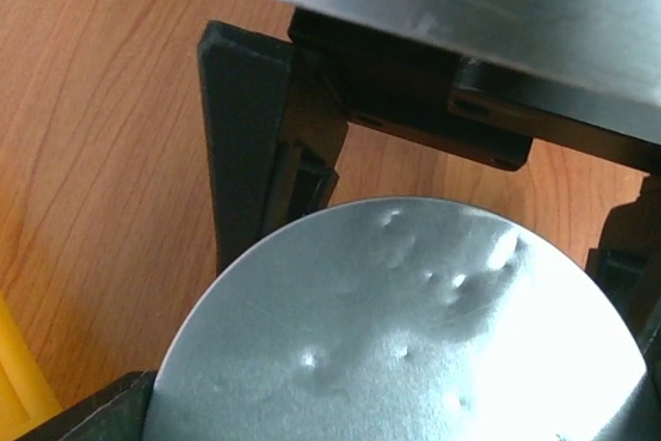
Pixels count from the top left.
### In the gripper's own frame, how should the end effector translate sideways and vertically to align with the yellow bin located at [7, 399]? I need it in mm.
Left by 111 mm and down by 41 mm.

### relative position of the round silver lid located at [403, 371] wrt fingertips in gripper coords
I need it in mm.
Left by 1 mm, up by 11 mm and back by 4 mm.

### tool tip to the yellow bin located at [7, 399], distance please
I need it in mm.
125 mm.

